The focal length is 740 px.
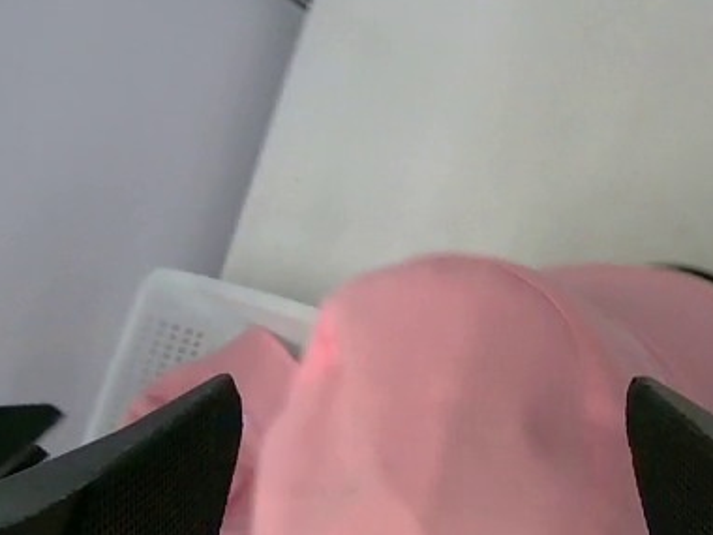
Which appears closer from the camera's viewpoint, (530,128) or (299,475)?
(299,475)

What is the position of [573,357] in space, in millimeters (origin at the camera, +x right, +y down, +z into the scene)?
(73, 31, 245)

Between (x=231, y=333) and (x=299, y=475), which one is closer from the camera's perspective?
(x=299, y=475)

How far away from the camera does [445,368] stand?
25.5 cm

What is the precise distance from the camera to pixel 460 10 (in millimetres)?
724

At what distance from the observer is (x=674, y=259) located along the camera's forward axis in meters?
0.463

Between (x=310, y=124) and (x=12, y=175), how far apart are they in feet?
1.033

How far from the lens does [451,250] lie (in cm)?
62.0

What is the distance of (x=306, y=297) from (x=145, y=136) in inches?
11.76

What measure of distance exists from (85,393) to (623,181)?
0.633 m

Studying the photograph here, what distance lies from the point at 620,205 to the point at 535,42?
19.5 cm

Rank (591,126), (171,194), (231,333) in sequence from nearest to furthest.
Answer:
(591,126), (231,333), (171,194)

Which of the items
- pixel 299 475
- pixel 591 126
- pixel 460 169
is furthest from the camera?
pixel 460 169

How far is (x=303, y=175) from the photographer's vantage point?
83.8 cm

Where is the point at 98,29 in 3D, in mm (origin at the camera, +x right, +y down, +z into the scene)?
(-284, -261, 851)

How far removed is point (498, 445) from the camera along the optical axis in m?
0.233

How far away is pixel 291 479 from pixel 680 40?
16.93 inches

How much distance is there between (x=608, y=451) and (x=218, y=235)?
0.770 metres

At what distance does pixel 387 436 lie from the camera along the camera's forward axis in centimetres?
25.2

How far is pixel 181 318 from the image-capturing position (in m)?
0.794

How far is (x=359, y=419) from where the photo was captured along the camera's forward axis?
26.5cm

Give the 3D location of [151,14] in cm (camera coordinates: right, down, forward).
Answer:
(-23.8, -29.2, 88.9)

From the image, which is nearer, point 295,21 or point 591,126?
point 591,126
